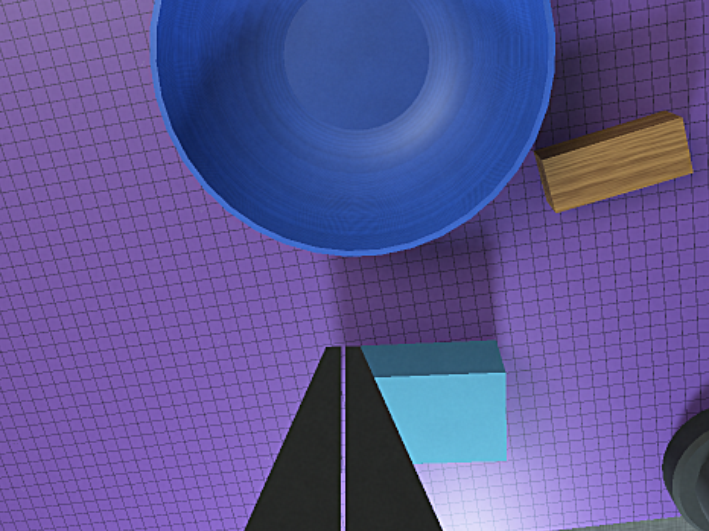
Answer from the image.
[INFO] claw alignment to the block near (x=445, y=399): Right by 5.5 cm, then down by 15.5 cm.
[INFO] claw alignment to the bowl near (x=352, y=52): Right by 0.5 cm, then up by 2.1 cm.
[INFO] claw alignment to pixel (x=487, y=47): Right by 7.2 cm, then up by 2.8 cm.
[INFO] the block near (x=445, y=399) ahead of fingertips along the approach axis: 15.8 cm.
